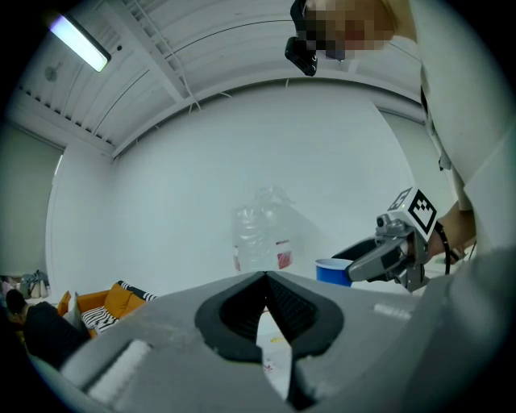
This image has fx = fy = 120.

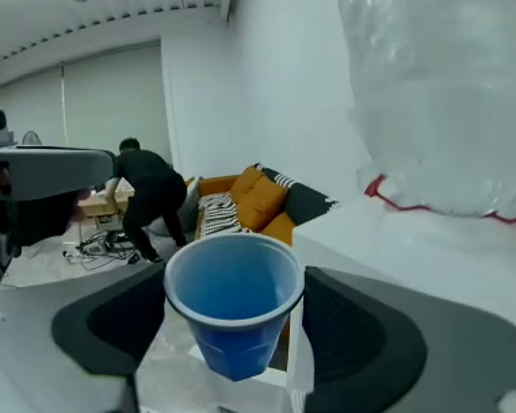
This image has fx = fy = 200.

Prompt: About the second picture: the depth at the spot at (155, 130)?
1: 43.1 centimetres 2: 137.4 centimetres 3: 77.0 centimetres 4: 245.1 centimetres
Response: 4

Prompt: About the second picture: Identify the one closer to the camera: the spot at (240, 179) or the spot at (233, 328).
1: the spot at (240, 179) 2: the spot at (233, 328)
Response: 2

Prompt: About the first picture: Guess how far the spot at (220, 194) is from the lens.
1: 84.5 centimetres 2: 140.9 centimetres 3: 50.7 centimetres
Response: 1

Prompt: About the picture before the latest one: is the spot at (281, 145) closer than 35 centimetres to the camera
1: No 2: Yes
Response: 1

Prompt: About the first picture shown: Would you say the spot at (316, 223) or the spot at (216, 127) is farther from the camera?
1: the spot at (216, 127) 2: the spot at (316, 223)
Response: 1

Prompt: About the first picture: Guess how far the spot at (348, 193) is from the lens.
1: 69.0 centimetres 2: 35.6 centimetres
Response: 1

